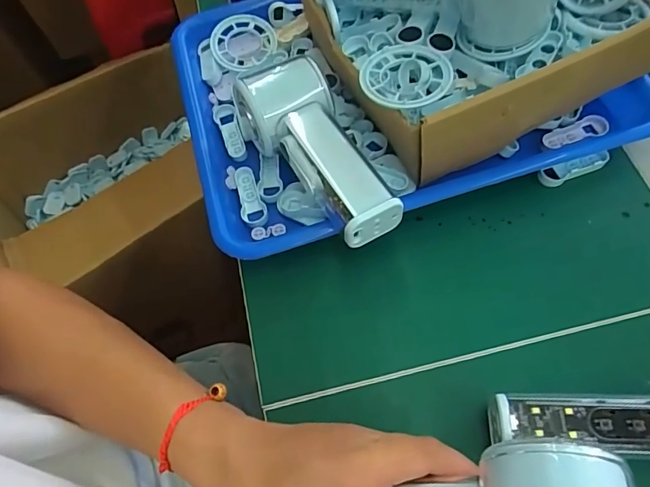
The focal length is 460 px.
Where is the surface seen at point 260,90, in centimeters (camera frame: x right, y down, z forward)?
(-4.4, -10.6, 31.8)

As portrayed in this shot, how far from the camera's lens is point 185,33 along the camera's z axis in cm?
40.9

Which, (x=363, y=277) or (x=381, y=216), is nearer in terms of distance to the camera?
(x=381, y=216)

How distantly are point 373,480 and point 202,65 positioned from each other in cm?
35.5

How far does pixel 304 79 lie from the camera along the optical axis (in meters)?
0.324

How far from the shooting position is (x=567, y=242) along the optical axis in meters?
0.316

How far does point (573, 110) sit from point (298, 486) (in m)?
0.306

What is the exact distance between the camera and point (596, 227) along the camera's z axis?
31.8 centimetres

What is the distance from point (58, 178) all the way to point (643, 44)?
0.853m

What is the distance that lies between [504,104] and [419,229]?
10.0 centimetres

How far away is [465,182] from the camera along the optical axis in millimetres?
309

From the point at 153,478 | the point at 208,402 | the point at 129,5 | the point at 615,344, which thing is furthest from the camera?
the point at 129,5

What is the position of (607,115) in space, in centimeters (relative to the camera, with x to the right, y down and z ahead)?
(20.8, -9.5, 33.9)

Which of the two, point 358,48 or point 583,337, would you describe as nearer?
point 583,337

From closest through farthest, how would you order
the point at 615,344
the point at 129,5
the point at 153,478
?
the point at 615,344 → the point at 153,478 → the point at 129,5

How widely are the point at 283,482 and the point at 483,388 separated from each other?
0.140m

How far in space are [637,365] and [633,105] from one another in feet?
0.608

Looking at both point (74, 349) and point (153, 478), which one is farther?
point (153, 478)

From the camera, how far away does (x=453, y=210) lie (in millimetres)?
332

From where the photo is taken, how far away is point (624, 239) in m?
0.312

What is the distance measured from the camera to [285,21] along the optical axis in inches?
16.57

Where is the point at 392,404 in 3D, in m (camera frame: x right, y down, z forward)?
(0.042, 0.100, 0.285)

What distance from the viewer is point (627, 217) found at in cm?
31.7
